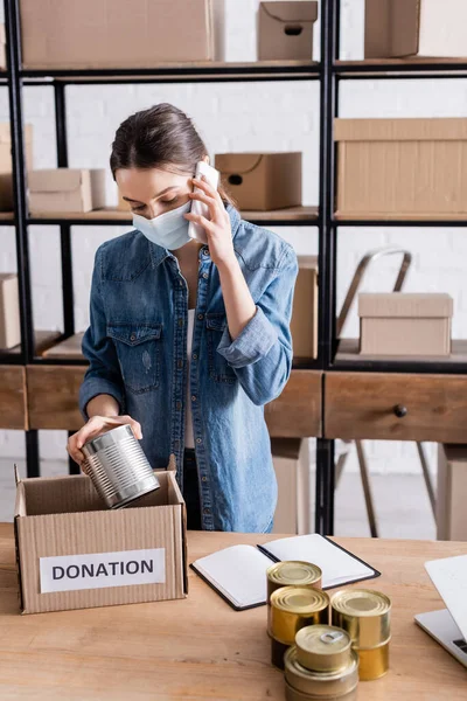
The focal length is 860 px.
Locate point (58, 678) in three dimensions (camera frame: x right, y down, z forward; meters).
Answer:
(-0.21, 0.40, 1.05)

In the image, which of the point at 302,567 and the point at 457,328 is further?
the point at 457,328

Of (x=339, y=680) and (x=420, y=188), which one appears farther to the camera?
(x=420, y=188)

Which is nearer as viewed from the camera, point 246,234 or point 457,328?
point 246,234

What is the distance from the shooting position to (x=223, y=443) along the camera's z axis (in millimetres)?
1701

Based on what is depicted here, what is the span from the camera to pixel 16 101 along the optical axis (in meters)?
2.62

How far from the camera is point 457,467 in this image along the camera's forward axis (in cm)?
259

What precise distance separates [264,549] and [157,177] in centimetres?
70

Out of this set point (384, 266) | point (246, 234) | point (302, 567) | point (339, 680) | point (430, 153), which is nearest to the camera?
point (339, 680)

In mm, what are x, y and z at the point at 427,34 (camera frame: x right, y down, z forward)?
(540, -878, 2400)

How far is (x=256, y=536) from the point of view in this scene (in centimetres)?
145

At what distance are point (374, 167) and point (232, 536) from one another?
4.65ft

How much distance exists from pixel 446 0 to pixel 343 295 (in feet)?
5.36

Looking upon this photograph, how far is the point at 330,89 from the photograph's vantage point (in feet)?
8.17

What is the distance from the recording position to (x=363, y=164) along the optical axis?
2.52 m

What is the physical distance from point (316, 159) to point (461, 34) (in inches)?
53.9

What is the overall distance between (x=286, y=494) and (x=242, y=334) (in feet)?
4.10

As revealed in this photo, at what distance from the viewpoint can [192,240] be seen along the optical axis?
1.74 metres

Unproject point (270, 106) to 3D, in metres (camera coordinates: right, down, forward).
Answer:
(0.16, -1.06, 3.76)

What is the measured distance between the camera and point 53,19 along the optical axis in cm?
258

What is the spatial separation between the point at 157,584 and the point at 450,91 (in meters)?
2.99

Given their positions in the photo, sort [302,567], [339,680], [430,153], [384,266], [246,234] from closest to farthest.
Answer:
[339,680] → [302,567] → [246,234] → [430,153] → [384,266]

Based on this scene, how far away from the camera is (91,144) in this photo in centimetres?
390
